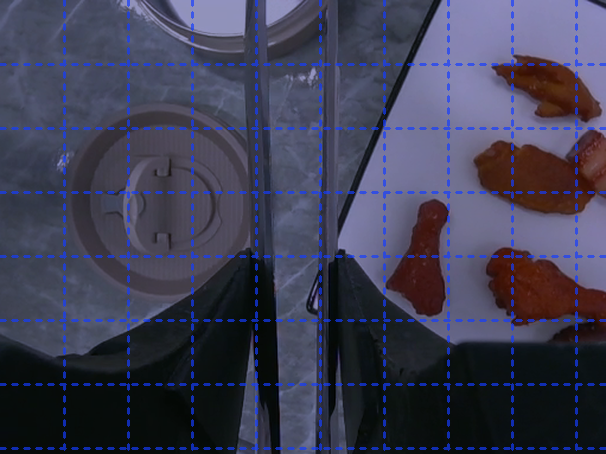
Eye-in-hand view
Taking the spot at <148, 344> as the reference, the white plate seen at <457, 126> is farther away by 6.9 inches.
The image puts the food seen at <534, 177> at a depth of 9.7 inches.
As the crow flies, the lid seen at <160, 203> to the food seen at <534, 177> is 8.1 inches.
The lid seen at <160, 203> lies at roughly 10.5 inches from the camera.
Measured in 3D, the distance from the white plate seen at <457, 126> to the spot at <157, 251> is 7.1 inches.
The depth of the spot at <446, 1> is 9.2 inches.
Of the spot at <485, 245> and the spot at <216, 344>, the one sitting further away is the spot at <485, 245>.
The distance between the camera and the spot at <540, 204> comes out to 9.9 inches.
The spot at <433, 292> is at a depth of 9.9 inches.
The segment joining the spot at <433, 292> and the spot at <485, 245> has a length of 1.7 inches.
